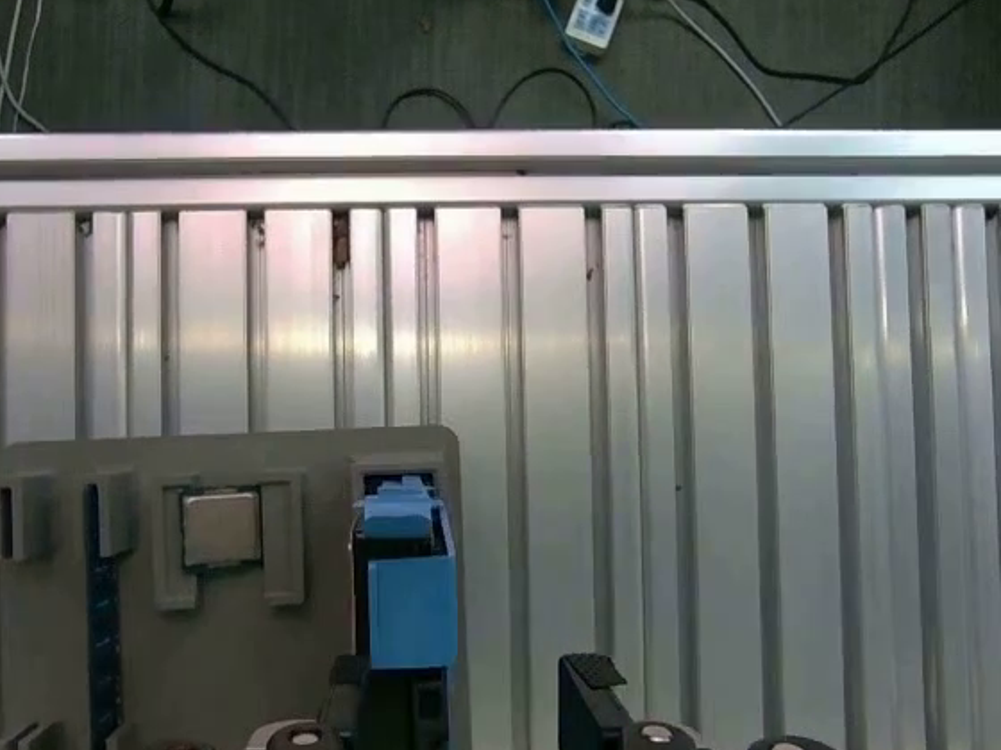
[request] Quick check: width of the chip, in centimeters? A rough figure will do. Number only.
[reply] 3
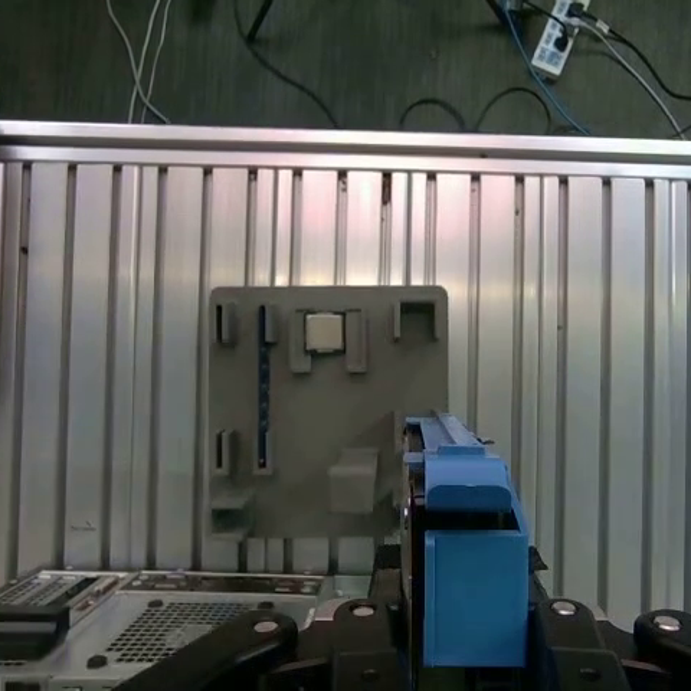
[request] Quick check: width of the small square chip, in centimeters? A rough figure will do. Number only.
[reply] 3
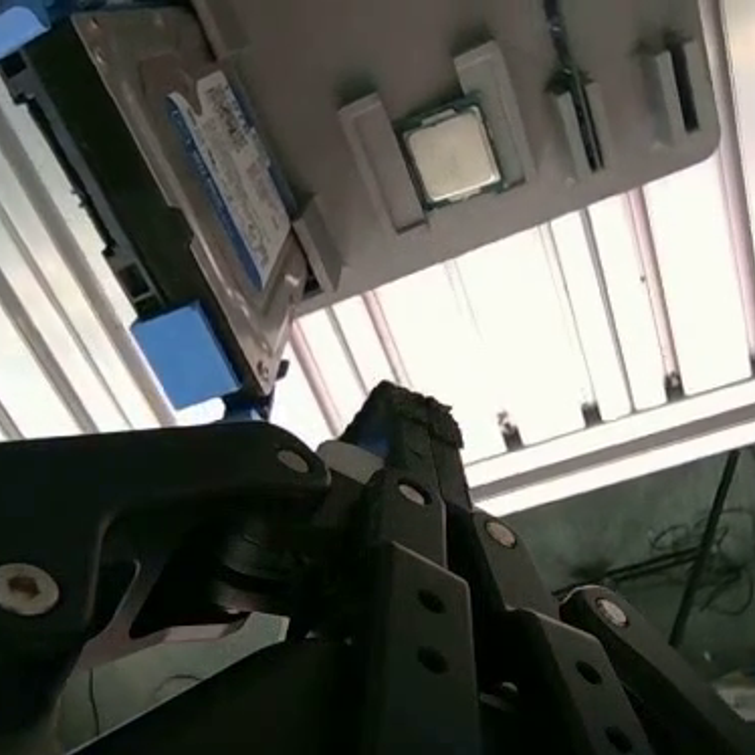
[request] Quick check: width of the square chip, in centimeters? A rough figure will do. Number only.
[reply] 3
